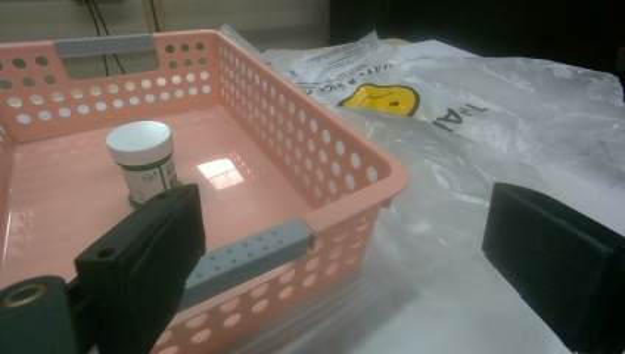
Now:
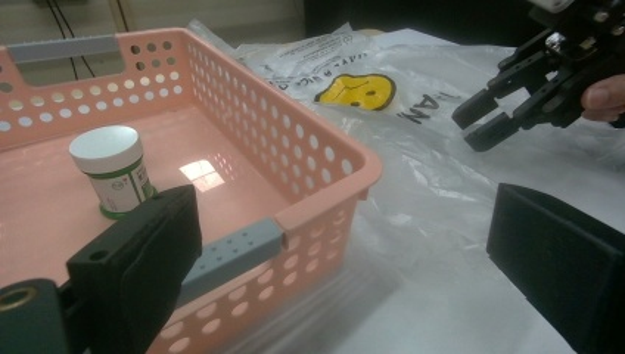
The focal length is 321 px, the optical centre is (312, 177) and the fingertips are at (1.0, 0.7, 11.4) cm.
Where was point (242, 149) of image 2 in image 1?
[266, 150]
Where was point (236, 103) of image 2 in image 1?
[263, 106]
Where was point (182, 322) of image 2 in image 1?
[205, 314]
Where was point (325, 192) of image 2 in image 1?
[349, 199]
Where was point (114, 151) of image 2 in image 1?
[148, 145]
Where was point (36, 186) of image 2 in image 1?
[70, 174]
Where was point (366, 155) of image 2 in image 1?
[392, 164]
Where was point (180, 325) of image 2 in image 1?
[204, 316]
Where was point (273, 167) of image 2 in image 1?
[296, 170]
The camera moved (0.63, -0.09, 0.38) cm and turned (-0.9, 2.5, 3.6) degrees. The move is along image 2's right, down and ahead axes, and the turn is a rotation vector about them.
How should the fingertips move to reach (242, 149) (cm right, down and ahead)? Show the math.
Match in image 1: (266, 150)
Lens distortion: small
Without the rotation = (266, 150) rotated by (0.9, -2.5, -3.6) degrees = (250, 148)
Shift in x = 250 - 242 = 8 px, too small to triangulate
Depth ≈ 28.8 cm
Right of the camera = (x - centre x) × depth / focal length = (242 - 312) × 28.8 / 321 = -6.3 cm
Down from the camera = (y - centre y) × depth / focal length = (149 - 177) × 28.8 / 321 = -2.5 cm
From the fingertips = (right, down, depth) - fingertips = (-6.3, -2.5, 28.8) - (1.0, 0.7, 11.4) = (-7.3, -3.2, 17.4) cm
Between the fingers? no
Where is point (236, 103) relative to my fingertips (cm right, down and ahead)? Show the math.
Match in image 1: (263, 106)
Lens distortion: small
Without the rotation = (263, 106) rotated by (0.9, -2.5, -3.6) degrees = (244, 104)
Shift in x = 244 - 236 = 8 px, too small to triangulate
Depth ≈ 27.0 cm
Right of the camera = (x - centre x) × depth / focal length = (236 - 312) × 27.0 / 321 = -6.4 cm
Down from the camera = (y - centre y) × depth / focal length = (103 - 177) × 27.0 / 321 = -6.2 cm
From the fingertips = (right, down, depth) - fingertips = (-6.4, -6.2, 27.0) - (1.0, 0.7, 11.4) = (-7.4, -6.9, 15.6) cm
Between the fingers? no
